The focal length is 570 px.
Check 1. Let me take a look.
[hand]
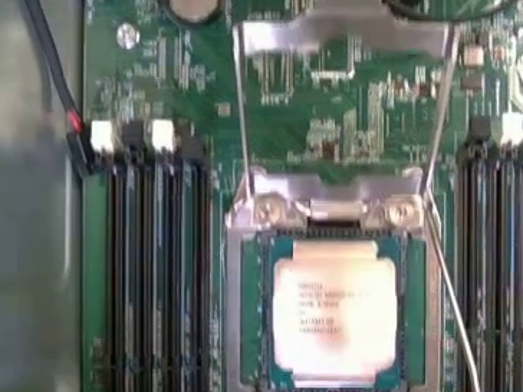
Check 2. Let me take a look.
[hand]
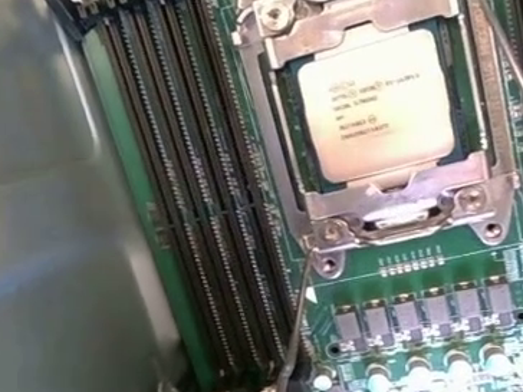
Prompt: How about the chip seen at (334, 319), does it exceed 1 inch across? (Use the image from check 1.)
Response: Yes.

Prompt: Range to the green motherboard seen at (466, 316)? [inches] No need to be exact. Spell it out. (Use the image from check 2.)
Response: Seven inches.

